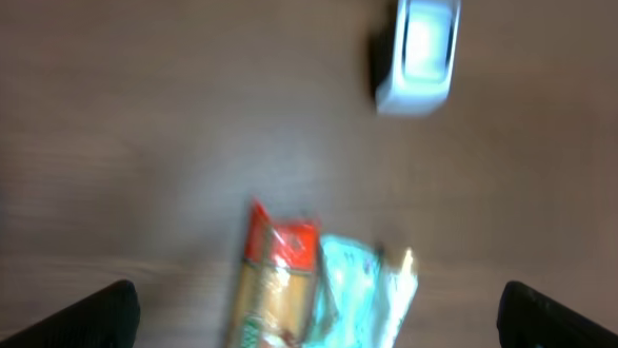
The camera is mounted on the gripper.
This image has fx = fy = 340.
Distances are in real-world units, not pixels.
Q: How far is the spot at x=247, y=250 away from the spot at x=513, y=191?
A: 430 mm
Q: How far is the spot at x=254, y=192 away from the spot at x=551, y=95?
A: 560 mm
Q: How far is the spot at x=259, y=200 away from the spot at x=194, y=194?
A: 76 mm
Q: Which is nearer to us in this shot, the spot at x=513, y=191 or the spot at x=194, y=194?
A: the spot at x=194, y=194
Q: Is distance camera to the spot at x=259, y=200 smaller than 700 mm? (yes/no)
A: yes
Q: Given the spot at x=522, y=186 and the spot at x=254, y=192, return the one farther from the camera.
A: the spot at x=522, y=186
Q: Tell me the distance from the viewpoint to the spot at x=247, y=250.
A: 397 mm
